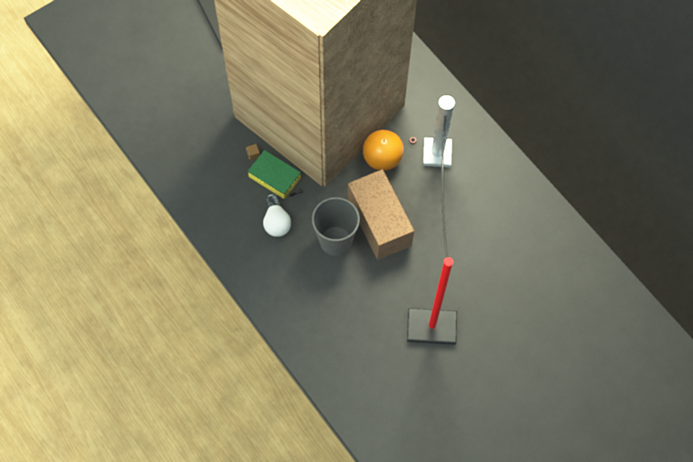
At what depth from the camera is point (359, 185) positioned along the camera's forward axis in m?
2.199

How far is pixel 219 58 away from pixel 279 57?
19.42 inches

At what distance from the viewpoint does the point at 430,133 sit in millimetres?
2335

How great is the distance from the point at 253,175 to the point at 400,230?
333mm

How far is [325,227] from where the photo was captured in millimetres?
2230

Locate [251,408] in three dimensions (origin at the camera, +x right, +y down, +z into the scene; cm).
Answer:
(-23.9, 44.7, 278.9)

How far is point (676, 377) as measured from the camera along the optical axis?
2.132 m

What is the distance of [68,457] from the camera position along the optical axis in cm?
273.7

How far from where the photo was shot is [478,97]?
287.8 cm

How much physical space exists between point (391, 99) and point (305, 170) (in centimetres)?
22.7

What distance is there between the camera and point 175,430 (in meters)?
2.765

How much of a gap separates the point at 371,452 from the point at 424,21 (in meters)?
1.270

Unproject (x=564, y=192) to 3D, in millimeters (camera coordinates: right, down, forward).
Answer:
(547, -97, 2770)

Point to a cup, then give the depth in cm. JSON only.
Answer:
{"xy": [336, 224], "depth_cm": 223.8}

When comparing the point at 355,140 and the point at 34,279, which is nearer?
the point at 355,140

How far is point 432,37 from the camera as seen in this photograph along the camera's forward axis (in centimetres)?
290.1

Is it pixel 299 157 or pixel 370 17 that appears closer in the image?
pixel 370 17

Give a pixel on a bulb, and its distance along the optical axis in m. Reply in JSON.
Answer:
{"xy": [276, 217], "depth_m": 2.196}

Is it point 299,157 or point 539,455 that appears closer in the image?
point 539,455
